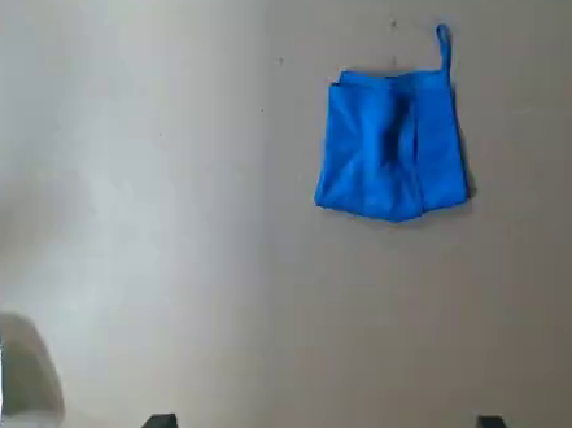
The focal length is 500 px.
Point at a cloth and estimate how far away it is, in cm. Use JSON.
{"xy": [392, 164], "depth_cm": 53.2}
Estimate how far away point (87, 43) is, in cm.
52.0
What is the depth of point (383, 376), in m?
0.613
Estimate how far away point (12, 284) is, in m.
0.585
